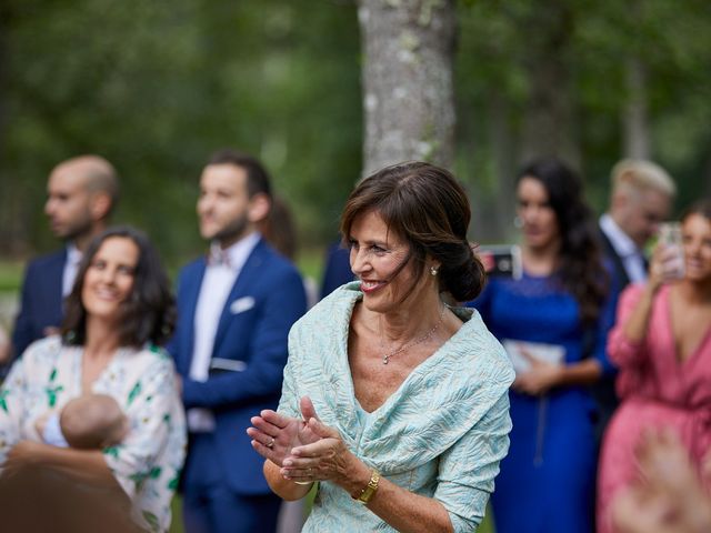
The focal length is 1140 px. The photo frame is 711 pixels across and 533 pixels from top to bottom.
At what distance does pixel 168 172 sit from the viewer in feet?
114

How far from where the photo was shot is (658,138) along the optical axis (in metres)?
39.7

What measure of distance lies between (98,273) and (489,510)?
506 centimetres

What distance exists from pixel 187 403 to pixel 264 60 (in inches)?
1562

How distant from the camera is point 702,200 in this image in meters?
6.27

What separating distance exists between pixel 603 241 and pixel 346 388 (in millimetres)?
4232

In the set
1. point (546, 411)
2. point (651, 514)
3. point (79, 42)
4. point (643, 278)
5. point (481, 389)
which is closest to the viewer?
point (651, 514)

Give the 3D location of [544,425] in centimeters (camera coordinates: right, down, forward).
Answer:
(105, 88, 630)

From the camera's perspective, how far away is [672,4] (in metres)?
14.4

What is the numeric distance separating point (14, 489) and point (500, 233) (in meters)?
36.2

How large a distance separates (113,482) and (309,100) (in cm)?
3870

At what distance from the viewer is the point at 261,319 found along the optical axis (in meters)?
5.81

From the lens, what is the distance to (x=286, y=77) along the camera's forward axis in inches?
1788

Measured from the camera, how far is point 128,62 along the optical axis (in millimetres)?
29078

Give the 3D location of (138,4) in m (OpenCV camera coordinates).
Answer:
(-4.80, -5.78, 25.19)

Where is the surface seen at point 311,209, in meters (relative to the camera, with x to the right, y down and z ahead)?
(-1.77, -2.30, 45.91)

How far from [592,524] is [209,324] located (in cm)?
238

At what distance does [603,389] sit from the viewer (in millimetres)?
6676

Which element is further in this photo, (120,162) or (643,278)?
(120,162)

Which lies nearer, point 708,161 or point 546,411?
point 546,411

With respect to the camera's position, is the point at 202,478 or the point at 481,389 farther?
the point at 202,478

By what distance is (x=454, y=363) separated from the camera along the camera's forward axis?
141 inches

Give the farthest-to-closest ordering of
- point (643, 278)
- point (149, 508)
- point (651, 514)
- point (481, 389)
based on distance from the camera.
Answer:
point (643, 278)
point (149, 508)
point (481, 389)
point (651, 514)
